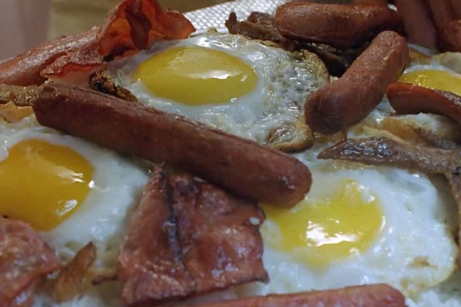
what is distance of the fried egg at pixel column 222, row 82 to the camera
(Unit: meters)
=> Roughly 0.440 m.
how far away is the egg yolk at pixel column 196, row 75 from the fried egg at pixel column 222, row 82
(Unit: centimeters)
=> Somewhere around 1.2 cm.
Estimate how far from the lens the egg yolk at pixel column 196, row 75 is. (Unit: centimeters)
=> Roughly 44.2 cm.
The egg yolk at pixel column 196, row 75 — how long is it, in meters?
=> close to 0.054 m
